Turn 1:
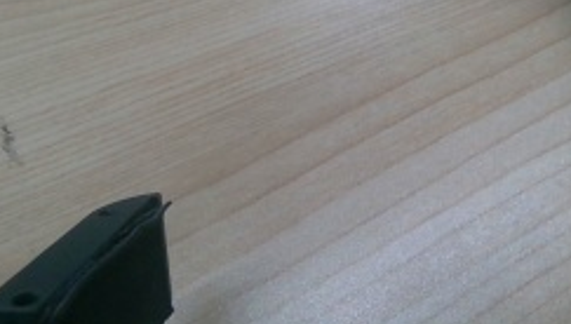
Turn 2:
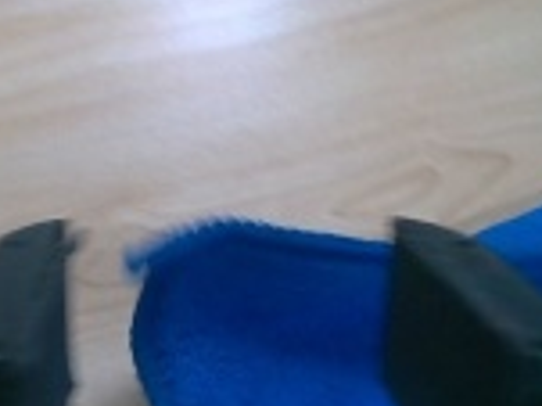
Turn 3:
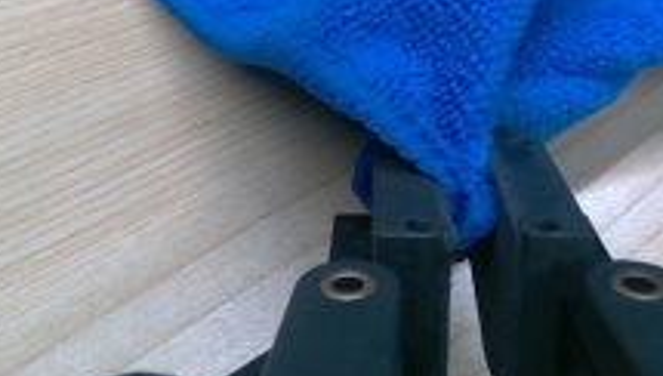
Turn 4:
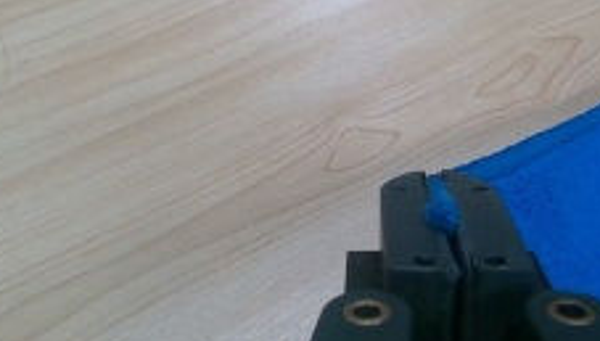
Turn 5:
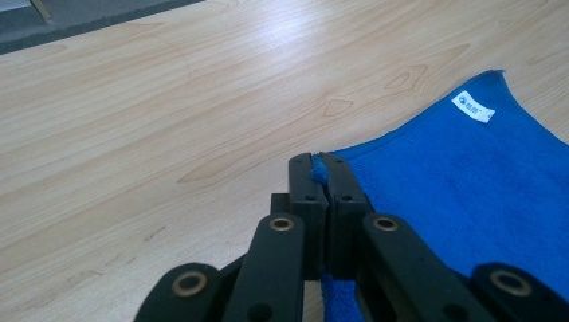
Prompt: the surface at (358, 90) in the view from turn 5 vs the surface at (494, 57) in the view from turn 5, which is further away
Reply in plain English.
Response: The surface at (494, 57) in the view from turn 5 sits farther back.

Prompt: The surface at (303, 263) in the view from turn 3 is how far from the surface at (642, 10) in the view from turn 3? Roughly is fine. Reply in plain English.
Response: Looks like 9 cm.

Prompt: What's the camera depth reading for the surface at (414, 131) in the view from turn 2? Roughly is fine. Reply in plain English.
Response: About 23 cm from the camera.

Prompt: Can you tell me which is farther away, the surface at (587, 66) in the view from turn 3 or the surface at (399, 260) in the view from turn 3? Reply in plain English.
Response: The surface at (587, 66) in the view from turn 3 is the farther one.

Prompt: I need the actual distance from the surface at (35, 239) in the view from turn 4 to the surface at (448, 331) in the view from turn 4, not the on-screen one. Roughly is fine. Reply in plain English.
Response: I get 15 cm.

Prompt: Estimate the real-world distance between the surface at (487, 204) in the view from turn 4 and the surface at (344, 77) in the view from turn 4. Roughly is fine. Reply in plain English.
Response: 13 cm

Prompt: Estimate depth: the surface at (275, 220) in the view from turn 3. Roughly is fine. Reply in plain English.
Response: Estimated at 13 cm.

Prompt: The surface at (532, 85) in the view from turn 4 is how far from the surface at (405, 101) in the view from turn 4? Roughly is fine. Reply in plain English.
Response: It's about 5 cm.

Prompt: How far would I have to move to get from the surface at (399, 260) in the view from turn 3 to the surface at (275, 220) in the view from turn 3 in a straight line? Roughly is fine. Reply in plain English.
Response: Somewhere around 6 cm.

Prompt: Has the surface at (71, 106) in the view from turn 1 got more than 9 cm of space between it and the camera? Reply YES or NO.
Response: YES.

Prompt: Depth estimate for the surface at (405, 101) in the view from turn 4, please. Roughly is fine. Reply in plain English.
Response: Roughly 22 cm.

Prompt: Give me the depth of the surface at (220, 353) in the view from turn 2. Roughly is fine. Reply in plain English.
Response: The depth is 16 cm.

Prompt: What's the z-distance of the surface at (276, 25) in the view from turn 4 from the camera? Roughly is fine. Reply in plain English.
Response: It's 24 cm away.

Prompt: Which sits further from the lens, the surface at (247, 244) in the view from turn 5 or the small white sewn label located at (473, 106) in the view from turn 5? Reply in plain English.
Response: The small white sewn label located at (473, 106) in the view from turn 5, it's more distant.

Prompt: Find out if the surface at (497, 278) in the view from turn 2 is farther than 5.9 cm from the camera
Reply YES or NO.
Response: YES.

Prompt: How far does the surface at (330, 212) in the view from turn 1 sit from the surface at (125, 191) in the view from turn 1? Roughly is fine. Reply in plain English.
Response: Looks like 5 cm.

